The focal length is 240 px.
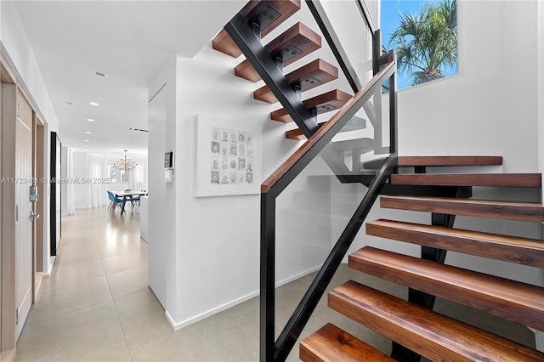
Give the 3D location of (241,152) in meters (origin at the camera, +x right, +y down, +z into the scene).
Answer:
(-0.33, -0.31, 2.63)

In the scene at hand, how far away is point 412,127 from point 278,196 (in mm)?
2888

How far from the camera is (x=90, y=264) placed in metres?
3.75

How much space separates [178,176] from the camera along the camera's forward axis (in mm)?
2215

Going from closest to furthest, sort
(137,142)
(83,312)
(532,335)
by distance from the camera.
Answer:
(532,335), (83,312), (137,142)

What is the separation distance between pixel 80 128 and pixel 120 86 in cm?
380

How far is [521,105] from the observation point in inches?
92.9

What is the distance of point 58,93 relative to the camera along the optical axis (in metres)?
3.41

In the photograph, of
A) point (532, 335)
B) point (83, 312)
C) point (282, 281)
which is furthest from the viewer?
point (83, 312)

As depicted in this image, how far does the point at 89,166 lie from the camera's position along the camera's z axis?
35.9 feet

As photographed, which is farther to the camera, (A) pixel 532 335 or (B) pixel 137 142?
(B) pixel 137 142

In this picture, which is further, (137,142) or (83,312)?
(137,142)

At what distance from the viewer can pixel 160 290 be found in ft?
8.70

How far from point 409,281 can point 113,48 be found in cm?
290

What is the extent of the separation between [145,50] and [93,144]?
8.25m

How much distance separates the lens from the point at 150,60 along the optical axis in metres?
2.34

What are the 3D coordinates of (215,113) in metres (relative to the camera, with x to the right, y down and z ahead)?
(-0.57, -0.68, 2.46)

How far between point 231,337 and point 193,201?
124cm

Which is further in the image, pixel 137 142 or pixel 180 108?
pixel 137 142

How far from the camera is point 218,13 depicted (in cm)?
166

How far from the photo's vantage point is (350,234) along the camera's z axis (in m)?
1.77

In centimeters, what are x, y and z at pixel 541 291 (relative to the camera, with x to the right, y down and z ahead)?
(129, 53, 117)

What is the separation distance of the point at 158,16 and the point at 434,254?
8.18 feet
